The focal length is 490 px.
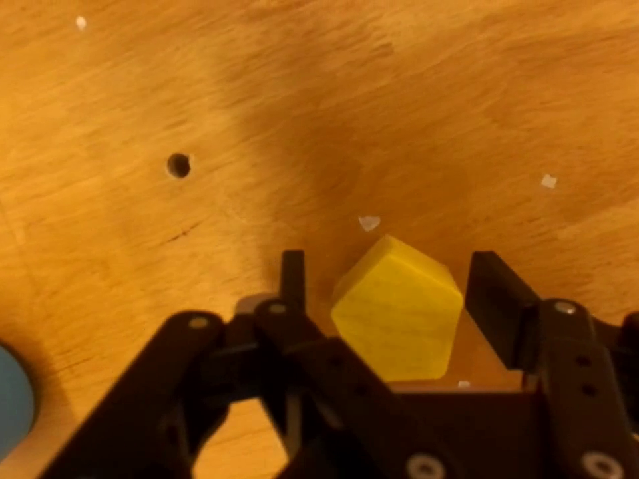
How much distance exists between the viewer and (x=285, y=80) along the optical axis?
0.567 feet

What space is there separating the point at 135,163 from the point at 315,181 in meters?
0.07

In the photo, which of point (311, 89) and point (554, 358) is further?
point (311, 89)

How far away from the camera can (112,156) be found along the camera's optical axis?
7.30 inches

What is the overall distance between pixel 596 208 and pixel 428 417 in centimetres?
11.5

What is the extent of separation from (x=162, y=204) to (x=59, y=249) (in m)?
0.05

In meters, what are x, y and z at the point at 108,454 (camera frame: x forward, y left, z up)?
(0.077, 0.033, -0.034)

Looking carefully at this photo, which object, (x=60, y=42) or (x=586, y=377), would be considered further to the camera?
(x=60, y=42)

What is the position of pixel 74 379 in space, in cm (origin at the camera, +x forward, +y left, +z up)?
(20.2, 10.3, -5.9)

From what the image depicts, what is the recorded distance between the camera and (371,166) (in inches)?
6.83

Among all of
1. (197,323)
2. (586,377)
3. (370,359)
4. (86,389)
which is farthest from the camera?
(86,389)

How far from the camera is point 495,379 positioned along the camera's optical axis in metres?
0.18

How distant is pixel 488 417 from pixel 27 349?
7.55 inches

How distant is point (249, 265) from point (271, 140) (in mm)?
47

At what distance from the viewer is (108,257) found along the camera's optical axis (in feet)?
0.63

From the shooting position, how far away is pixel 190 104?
179 millimetres

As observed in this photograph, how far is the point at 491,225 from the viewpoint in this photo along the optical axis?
0.17 meters

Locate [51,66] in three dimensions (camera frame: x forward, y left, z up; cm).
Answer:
(18.3, 10.2, 6.6)

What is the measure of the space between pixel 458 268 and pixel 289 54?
9.6 cm

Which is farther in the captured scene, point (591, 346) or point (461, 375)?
point (461, 375)

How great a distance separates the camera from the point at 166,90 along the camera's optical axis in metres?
0.18

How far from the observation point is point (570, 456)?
71 mm

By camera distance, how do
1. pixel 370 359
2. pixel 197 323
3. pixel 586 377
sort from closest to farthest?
1. pixel 586 377
2. pixel 197 323
3. pixel 370 359
